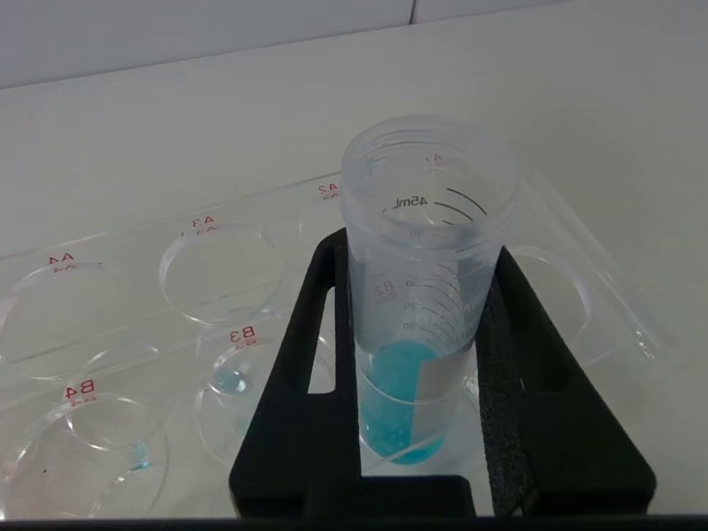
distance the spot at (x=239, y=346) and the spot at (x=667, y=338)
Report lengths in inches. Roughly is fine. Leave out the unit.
7
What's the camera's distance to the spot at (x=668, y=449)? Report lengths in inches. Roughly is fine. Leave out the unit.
7
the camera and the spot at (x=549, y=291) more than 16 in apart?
Nope
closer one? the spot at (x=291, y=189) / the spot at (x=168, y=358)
spot at (x=168, y=358)
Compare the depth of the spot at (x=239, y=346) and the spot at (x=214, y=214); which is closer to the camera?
spot at (x=239, y=346)
